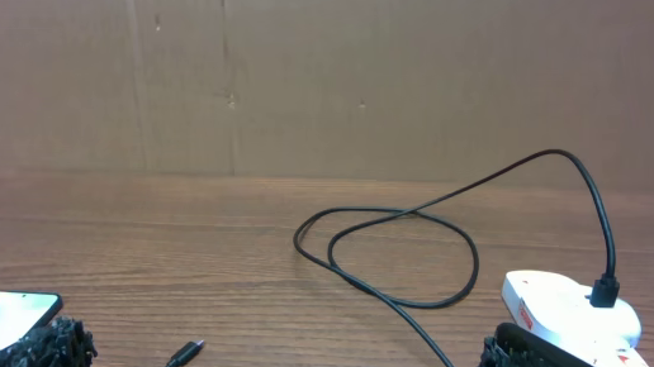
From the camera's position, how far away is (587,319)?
30.4 centimetres

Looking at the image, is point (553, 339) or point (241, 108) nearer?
point (553, 339)

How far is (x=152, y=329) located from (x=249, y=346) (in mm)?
88

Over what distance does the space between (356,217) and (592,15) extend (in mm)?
380

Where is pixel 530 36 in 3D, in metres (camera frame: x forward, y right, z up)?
(0.547, 0.257, 0.187)

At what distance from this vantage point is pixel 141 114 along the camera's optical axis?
2.006ft

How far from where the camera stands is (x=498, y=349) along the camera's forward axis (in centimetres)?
9.5

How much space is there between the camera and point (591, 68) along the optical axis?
0.560 metres

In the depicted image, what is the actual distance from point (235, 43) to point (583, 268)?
0.497 metres

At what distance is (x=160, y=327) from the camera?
1.117 ft

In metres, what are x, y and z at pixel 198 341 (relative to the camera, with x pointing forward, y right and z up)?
(0.329, -0.107, -0.131)

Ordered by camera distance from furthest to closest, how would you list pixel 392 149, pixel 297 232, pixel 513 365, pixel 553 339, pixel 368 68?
pixel 392 149 → pixel 368 68 → pixel 297 232 → pixel 553 339 → pixel 513 365

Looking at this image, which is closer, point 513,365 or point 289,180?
point 513,365

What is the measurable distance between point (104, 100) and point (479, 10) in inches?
21.40

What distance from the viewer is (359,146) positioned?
0.616m

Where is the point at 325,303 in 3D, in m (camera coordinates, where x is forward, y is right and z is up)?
(0.378, -0.002, -0.110)

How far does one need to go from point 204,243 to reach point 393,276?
0.697 feet

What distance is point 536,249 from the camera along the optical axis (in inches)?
18.57

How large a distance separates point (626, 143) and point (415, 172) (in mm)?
283

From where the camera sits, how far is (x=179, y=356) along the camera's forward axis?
30.8 centimetres

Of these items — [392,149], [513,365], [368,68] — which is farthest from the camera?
[392,149]

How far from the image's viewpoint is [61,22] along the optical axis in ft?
1.833

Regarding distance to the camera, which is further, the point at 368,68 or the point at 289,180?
the point at 289,180
